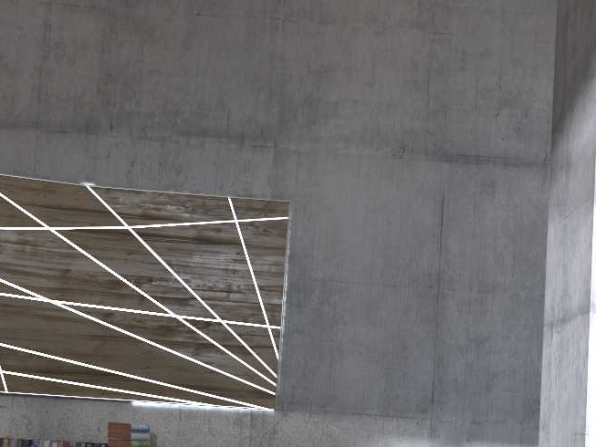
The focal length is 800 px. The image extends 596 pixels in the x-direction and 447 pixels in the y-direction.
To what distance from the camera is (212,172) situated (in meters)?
6.02

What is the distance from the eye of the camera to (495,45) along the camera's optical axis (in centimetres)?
624

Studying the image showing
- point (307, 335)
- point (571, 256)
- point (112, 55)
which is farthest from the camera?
point (112, 55)

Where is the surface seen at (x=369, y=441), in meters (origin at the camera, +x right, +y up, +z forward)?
(0.50, -1.53, 5.51)

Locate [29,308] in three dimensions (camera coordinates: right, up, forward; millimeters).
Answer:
(-1869, -600, 5670)

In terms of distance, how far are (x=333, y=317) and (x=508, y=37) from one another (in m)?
2.49

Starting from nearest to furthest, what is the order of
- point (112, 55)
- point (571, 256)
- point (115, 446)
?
point (571, 256), point (115, 446), point (112, 55)

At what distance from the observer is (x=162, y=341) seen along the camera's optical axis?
18.6 ft

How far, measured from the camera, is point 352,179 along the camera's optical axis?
236 inches

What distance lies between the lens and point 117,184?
6015 mm

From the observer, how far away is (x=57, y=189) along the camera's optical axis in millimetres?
5903

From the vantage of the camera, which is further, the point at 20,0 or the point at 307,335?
the point at 20,0

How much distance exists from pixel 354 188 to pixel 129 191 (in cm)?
163

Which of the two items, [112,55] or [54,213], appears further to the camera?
[112,55]

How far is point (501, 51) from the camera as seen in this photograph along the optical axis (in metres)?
6.23

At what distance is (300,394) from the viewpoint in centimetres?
560

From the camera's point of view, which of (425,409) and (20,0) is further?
(20,0)

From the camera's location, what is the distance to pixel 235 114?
6133 millimetres

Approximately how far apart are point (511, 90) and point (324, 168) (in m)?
1.52

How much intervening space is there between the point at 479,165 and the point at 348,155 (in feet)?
3.19

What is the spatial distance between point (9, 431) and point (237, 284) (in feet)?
6.25

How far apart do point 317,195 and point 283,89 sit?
832mm

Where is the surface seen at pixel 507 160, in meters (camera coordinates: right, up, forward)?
(1.55, 0.46, 6.02)
